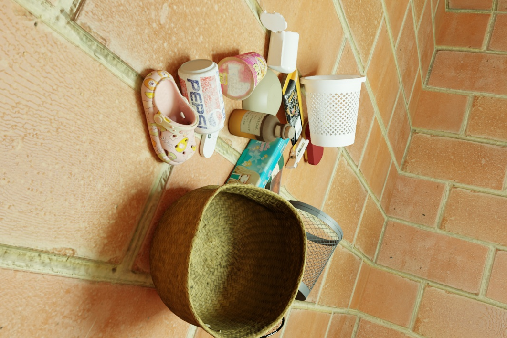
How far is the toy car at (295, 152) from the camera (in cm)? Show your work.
Edge pixels: (304, 137), (289, 168)
Actual size across the view ≈ 10.8 cm
Size in the image = √((304 - 289)² + (168 - 137)²) = 34 px
Focal length ≈ 440 px
Distance from the camera = focal length × actual size / size in the image = 440 × 10.8 / 34 = 139.8 cm
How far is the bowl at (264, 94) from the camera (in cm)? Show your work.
Edge pixels: (267, 68), (267, 113)
Actual size across the view ≈ 11.8 cm
Size in the image = 113 - 68 = 45 px
Distance from the camera = focal length × actual size / size in the image = 440 × 11.8 / 45 = 115.4 cm
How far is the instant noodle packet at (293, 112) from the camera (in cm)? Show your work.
Edge pixels: (288, 74), (294, 143)
Actual size across the view ≈ 20.7 cm
Size in the image = √((294 - 288)² + (143 - 74)²) = 69 px
Distance from the camera = focal length × actual size / size in the image = 440 × 20.7 / 69 = 132.0 cm
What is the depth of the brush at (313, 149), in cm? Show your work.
Edge pixels: (307, 121), (311, 164)
Actual size across the view ≈ 14.7 cm
Size in the image = √((311 - 307)² + (164 - 121)²) = 43 px
Distance from the camera = focal length × actual size / size in the image = 440 × 14.7 / 43 = 150.4 cm
